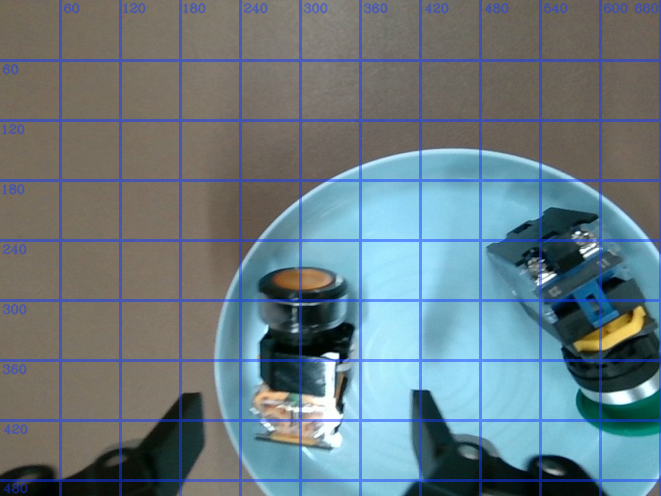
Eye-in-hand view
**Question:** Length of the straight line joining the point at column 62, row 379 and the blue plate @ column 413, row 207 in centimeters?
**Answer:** The estimated distance from the blue plate @ column 413, row 207 to the point at column 62, row 379 is 19.5 cm.

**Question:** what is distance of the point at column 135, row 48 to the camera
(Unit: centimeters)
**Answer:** From where the picture was taken, the point at column 135, row 48 is about 16.5 cm away.

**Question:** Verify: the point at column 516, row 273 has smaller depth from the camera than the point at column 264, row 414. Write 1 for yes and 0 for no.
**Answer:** 1

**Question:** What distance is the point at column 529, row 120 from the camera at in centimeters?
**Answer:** The depth of the point at column 529, row 120 is 15.2 cm.

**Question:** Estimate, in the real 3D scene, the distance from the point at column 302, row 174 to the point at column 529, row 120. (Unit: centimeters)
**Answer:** A string stretched from the point at column 302, row 174 to the point at column 529, row 120 would measure 9.1 cm.

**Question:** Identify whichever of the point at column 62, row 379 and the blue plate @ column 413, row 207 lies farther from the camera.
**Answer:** Seen from the camera, of the point at column 62, row 379 and the blue plate @ column 413, row 207 the further one is the point at column 62, row 379.

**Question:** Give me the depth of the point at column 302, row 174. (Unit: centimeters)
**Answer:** The z-distance from the camera to the point at column 302, row 174 is 16.7 cm.

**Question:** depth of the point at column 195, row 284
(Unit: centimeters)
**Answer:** The point at column 195, row 284 is at a depth of 18.3 cm.

